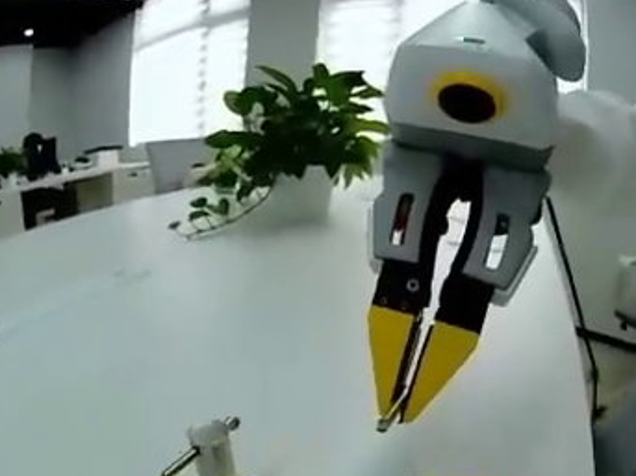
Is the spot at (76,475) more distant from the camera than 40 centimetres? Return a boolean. False
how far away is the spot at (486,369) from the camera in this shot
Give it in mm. It's 328 millimetres away.
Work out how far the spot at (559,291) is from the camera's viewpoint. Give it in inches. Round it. It's about 21 inches away.
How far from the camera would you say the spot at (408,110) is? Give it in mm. Depth: 158 millimetres.
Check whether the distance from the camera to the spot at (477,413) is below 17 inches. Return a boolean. True
